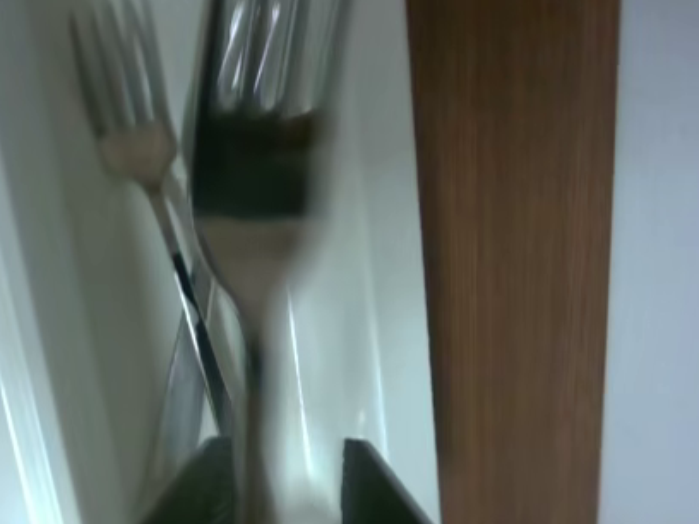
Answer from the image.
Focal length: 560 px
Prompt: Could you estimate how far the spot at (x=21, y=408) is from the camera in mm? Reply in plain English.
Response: Seen from the camera, the spot at (x=21, y=408) lies at a depth of 175 mm.

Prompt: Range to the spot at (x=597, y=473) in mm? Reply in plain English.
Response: From the lens, the spot at (x=597, y=473) is about 329 mm away.

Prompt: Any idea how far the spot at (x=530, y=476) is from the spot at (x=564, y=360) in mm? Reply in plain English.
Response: In the real scene, the spot at (x=530, y=476) and the spot at (x=564, y=360) are separated by 64 mm, point to point.

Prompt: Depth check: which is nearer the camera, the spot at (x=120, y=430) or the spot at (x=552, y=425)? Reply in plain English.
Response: The spot at (x=120, y=430) and the spot at (x=552, y=425) differ in depth, and the closer of them is the spot at (x=120, y=430).

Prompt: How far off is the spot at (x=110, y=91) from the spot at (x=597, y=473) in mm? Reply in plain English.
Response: The segment joining the spot at (x=597, y=473) and the spot at (x=110, y=91) has a length of 318 mm.

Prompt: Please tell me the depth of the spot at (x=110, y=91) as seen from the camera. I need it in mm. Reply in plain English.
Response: The range from the camera to the spot at (x=110, y=91) is 176 mm.

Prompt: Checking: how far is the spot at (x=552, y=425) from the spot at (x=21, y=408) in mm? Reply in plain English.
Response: The straight-line distance between the spot at (x=552, y=425) and the spot at (x=21, y=408) is 256 mm.

